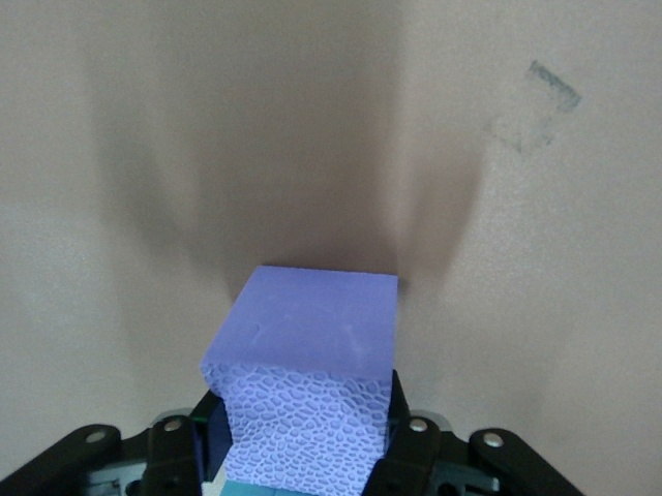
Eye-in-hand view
more remote of the point at x=540, y=452 and the point at x=372, y=330: the point at x=540, y=452
camera range to the point at x=205, y=423: 12 cm
distance between the point at x=609, y=43 and the point at x=205, y=423: 17 cm
the point at x=609, y=43 depth value: 12 cm
straight-line distance the point at x=372, y=188 to the point at x=30, y=102: 14 cm
the point at x=284, y=239 to the point at x=540, y=452 straight line: 16 cm
